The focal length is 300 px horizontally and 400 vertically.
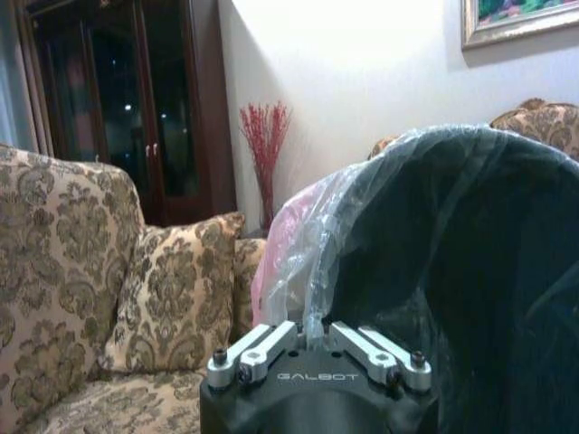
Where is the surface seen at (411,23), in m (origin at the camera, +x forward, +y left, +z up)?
(2.018, -0.816, 1.012)

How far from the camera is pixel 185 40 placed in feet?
6.76

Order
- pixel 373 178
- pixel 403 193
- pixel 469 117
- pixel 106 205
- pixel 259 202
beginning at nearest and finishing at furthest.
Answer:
pixel 373 178
pixel 403 193
pixel 106 205
pixel 469 117
pixel 259 202

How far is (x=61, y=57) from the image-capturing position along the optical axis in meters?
2.42

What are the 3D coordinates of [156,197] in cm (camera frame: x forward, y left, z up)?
(227.9, 106.2, 12.4)

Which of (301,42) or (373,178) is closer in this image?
(373,178)

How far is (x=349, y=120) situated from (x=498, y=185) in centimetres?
205.9

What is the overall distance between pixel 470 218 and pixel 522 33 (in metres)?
2.24

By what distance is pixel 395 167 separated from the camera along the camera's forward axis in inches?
8.11

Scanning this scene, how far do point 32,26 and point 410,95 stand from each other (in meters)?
3.04

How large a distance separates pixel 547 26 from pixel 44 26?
3.65 m

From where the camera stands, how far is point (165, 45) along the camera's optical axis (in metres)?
2.12

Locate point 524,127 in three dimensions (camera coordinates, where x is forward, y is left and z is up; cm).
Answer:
(167.8, -133.0, 39.5)

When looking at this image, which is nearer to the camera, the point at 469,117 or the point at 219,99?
the point at 469,117

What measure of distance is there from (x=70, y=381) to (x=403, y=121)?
82.32 inches

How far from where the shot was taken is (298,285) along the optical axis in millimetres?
184

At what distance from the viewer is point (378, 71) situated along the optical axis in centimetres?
210.6

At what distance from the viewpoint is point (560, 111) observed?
1.65 metres

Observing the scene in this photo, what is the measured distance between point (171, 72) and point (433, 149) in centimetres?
229.5

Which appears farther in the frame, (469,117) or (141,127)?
(141,127)

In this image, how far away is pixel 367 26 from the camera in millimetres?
2095

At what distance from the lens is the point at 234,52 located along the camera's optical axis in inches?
94.33

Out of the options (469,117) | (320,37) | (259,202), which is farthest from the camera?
(259,202)
